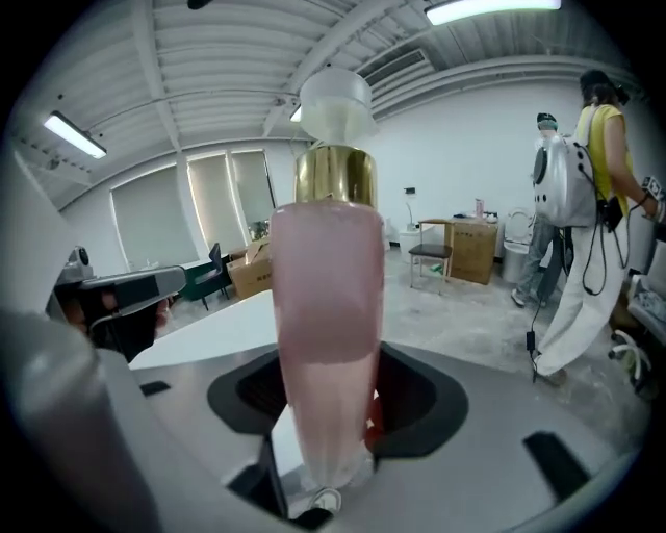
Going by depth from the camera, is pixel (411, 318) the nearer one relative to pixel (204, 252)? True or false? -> true
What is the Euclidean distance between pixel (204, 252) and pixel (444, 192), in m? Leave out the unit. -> 4.51
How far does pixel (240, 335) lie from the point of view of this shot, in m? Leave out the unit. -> 0.62
